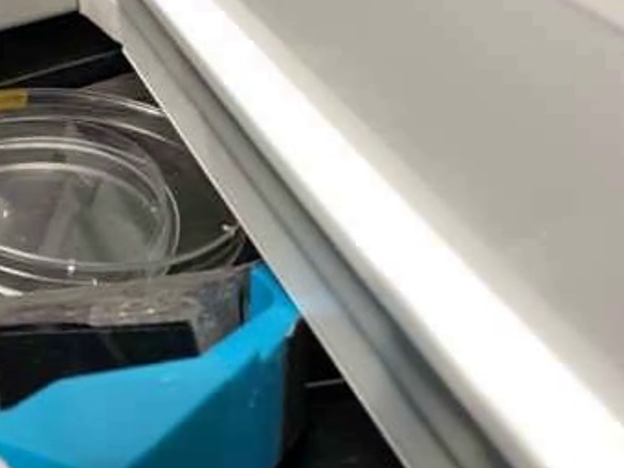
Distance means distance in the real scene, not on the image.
- So how far is the point at <540, 37> from the point at <35, 17>?
- 21.9 cm
- What's the distance from my viewpoint to the point at <540, 325>?
- 9.4 cm
- So how far away from us is the point at <540, 37> in this picture?
- 8.3 cm
